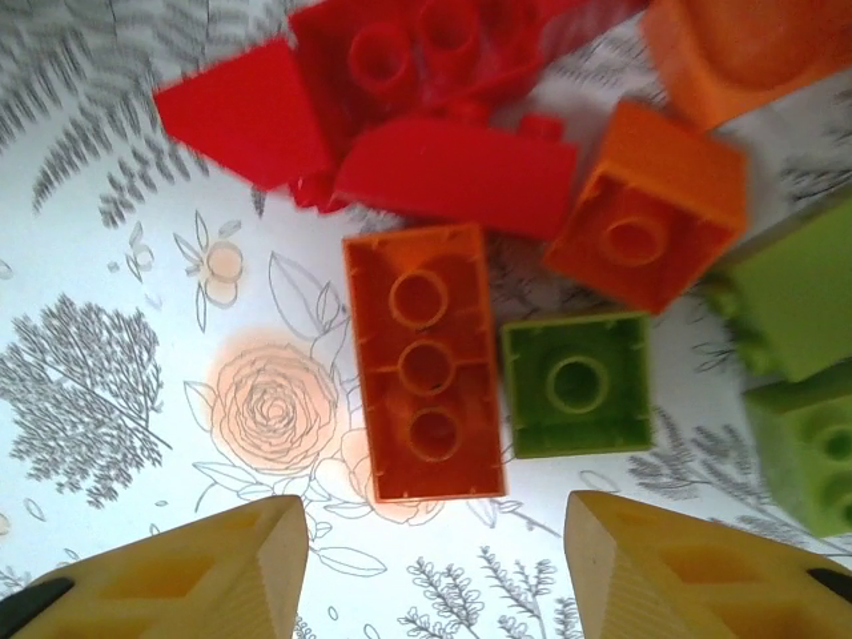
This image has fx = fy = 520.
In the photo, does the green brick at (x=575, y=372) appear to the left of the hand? Nope.
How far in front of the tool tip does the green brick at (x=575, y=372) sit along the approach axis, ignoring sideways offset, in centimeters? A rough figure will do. Approximately 4 centimeters.
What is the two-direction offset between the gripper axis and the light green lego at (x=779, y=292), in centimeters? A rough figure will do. Right 8 centimeters, up 3 centimeters.
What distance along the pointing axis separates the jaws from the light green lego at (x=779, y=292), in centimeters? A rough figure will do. Approximately 4 centimeters.
